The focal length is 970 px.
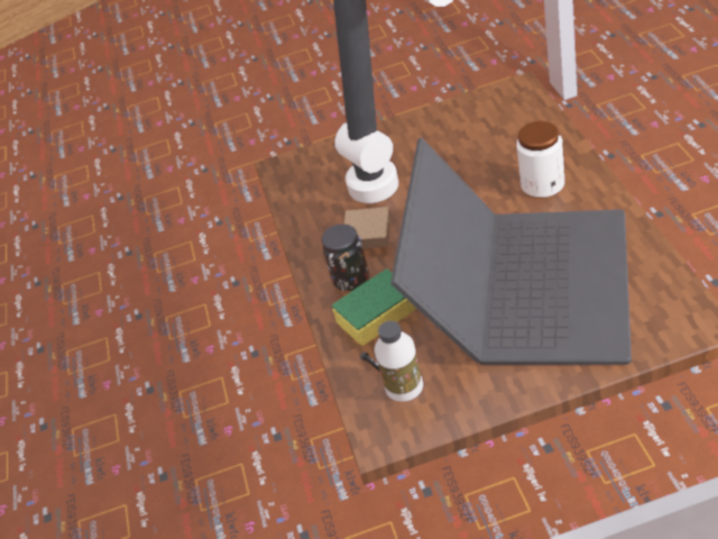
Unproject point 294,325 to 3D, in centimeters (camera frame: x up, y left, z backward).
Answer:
(-15.0, 17.5, -263.6)

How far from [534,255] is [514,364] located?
209mm

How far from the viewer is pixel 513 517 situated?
209.9cm

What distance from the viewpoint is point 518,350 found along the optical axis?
4.499 ft

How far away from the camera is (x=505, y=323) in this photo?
141.0 cm

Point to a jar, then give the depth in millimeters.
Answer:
[344,257], 1482 millimeters

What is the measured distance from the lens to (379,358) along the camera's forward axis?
1.314m

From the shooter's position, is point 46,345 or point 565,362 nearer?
point 565,362

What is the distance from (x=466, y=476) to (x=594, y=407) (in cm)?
34.4

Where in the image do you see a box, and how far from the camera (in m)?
(370, 226), 1.605 m

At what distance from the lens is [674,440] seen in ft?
7.069

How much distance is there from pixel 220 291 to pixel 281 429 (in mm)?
556

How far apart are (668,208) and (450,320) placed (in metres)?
1.526

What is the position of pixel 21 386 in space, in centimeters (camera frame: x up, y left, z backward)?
(-32.2, 92.5, -267.1)

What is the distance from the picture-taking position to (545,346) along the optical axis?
4.483 feet

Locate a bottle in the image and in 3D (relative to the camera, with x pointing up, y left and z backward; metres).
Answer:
(397, 363), at (-0.126, -0.052, -1.307)

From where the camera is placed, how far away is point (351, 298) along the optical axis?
1.470 m

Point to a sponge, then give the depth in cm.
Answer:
[371, 308], 144.7 cm

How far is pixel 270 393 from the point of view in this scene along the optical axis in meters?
2.480

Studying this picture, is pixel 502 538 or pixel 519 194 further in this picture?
pixel 502 538
